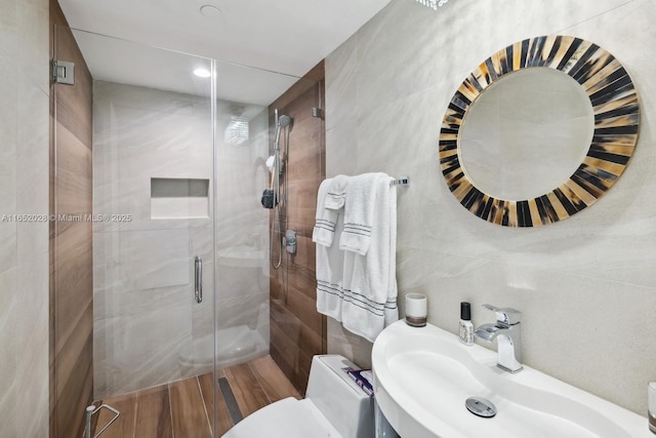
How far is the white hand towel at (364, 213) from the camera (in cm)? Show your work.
Endpoints: (371, 172), (362, 255)
Actual span ≈ 39.0 cm
Span in pixels = √((371 − 362)² + (255 − 172)²) = 83 px
Focal length ≈ 320 px
Depth = focal length × actual span / span in pixels = 320 × 39.0 / 83 = 150.4 cm
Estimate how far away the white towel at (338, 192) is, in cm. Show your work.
Endpoints: (340, 175), (333, 209)
Actual span ≈ 18.7 cm
Span in pixels = √((340 − 333)² + (209 − 175)²) = 35 px
Depth = focal length × actual span / span in pixels = 320 × 18.7 / 35 = 171.0 cm
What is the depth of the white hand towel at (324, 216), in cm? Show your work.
Endpoints: (330, 177), (322, 245)
Actual span ≈ 37.0 cm
Span in pixels = √((330 − 322)² + (245 − 177)²) = 68 px
Depth = focal length × actual span / span in pixels = 320 × 37.0 / 68 = 174.1 cm
